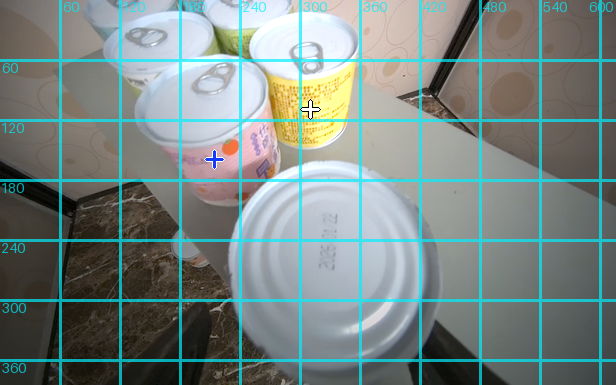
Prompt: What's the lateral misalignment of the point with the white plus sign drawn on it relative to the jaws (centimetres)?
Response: right: 0.6 cm

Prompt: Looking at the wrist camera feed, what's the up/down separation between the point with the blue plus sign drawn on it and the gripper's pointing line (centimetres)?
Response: up: 5.0 cm

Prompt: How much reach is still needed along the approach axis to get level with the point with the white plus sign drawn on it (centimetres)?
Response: 9.6 cm

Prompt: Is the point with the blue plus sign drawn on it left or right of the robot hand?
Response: left

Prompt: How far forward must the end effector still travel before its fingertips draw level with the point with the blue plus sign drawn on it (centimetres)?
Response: 5.2 cm

